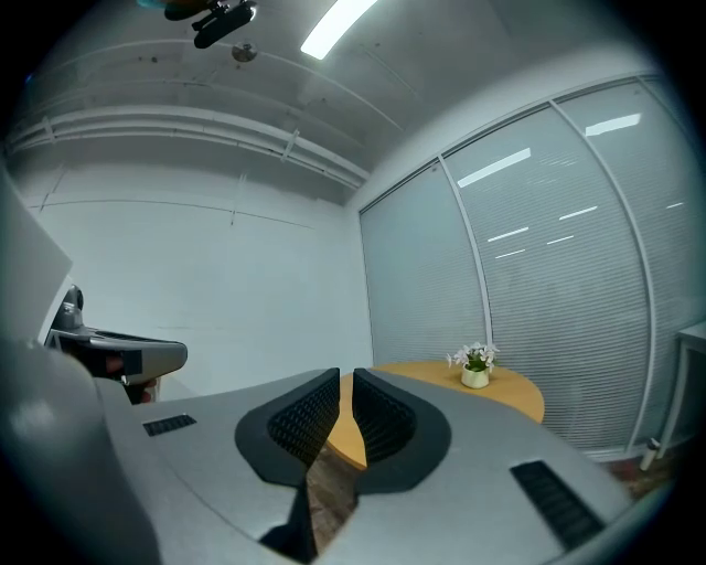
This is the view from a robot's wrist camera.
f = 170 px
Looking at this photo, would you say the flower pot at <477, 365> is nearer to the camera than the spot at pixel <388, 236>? Yes
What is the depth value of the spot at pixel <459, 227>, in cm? 103.9 centimeters
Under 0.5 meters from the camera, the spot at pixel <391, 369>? No
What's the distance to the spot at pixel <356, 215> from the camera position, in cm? 184.8 centimeters
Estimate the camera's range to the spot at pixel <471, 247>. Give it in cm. 97.0 centimeters
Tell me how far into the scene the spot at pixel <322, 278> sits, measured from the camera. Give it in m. 1.635 meters
